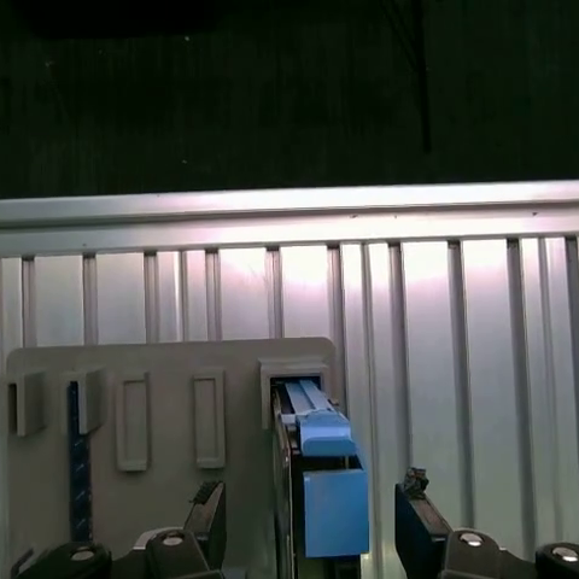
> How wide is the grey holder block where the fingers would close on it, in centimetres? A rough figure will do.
2 cm
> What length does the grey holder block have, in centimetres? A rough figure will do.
5 cm
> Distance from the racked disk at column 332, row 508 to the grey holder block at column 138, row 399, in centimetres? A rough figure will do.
17 cm
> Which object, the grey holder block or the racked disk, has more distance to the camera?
the grey holder block
